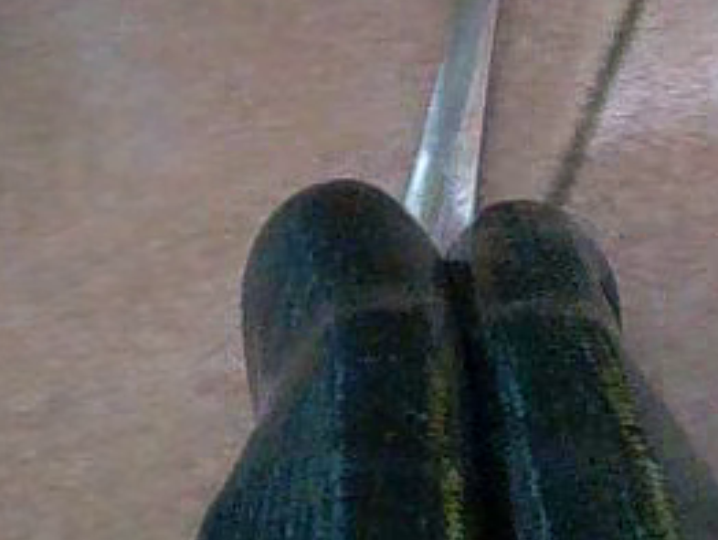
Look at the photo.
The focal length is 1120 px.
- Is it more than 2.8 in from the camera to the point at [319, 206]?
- yes
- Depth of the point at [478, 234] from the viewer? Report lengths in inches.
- approximately 4.0 in
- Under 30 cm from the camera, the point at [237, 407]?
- yes
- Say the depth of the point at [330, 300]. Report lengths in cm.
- approximately 8.3 cm
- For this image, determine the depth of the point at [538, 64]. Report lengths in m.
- approximately 0.130 m
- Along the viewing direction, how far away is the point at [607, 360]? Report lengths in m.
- approximately 0.073 m
